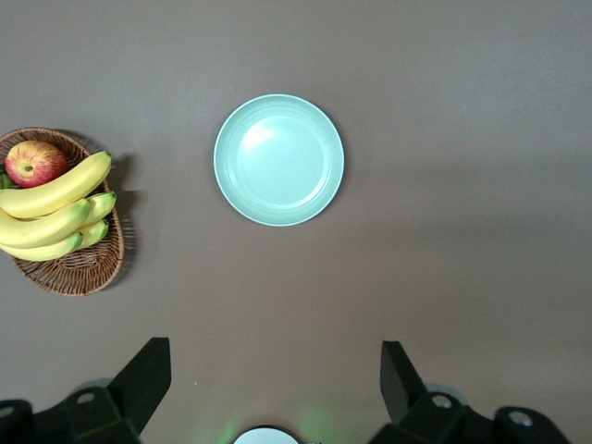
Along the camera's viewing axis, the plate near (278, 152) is 56 centimetres out.
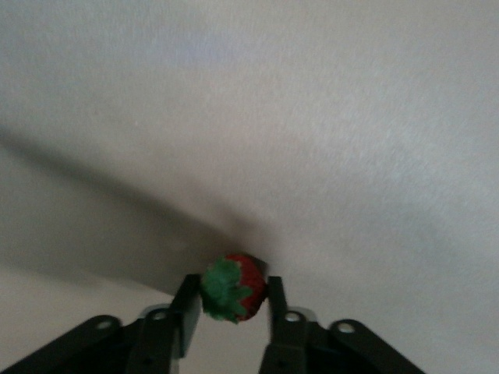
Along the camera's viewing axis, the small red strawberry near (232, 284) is 14 centimetres out.
